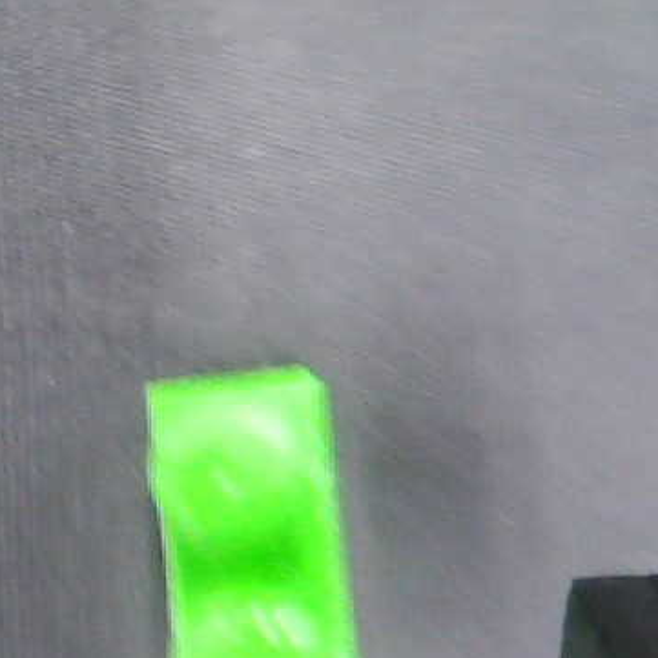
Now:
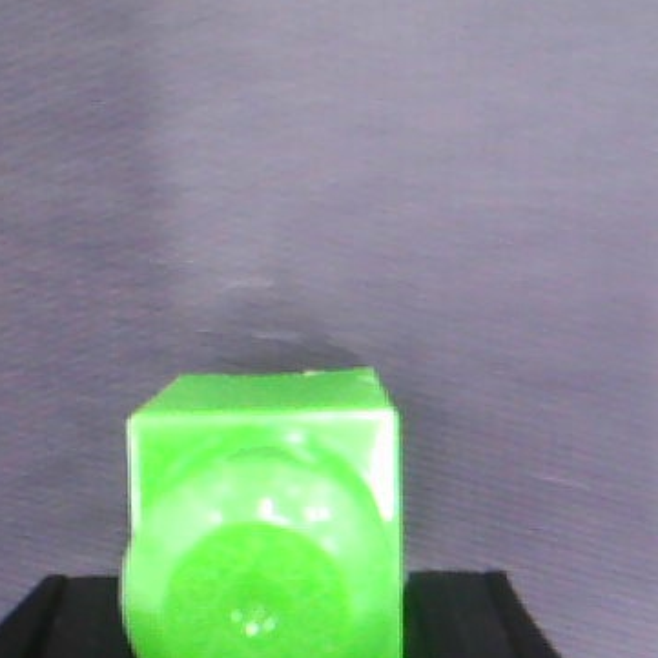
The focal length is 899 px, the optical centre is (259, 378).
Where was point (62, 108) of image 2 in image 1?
[170, 248]
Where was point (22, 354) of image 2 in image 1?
[132, 417]
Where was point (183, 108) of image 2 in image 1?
[252, 248]
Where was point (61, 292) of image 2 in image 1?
[162, 373]
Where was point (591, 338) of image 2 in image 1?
[541, 410]
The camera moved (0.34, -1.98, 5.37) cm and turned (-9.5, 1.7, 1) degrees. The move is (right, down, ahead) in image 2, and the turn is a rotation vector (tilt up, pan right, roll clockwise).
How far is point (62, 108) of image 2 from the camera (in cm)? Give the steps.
Same point in image 1: (170, 248)
Lens distortion: small
With the camera's turn undone = (170, 248) rotated by (9.5, -1.7, -1) degrees = (135, 92)
Disparity in x = 135 − 62 = 73 px
Pixels from centre = 135 − 259 = -124 px
Depth = (focal length × move right − pixels from centre × move ahead) / disparity = (899 × 0.34 − (-124) × 5.37) / 73 = (305.66 − (-665.88)) / 73 = 971.54 / 73 = 13.3 cm
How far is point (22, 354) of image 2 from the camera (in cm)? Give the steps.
Same point in image 1: (132, 417)
Lens distortion: small
With the camera's turn undone = (132, 417) rotated by (9.5, -1.7, -1) degrees = (103, 270)
Disparity in y = 270 − 354 = -84 px
Pixels from centre = 270 − 378 = -108 px
Depth = (focal length × move down − pixels from centre × move ahead) / disparity = (899 × (-1.98) − (-108) × 5.37) / (-84) = (-1780.02 − (-579.96)) / (-84) = -1200.06 / (-84) = 14.3 cm
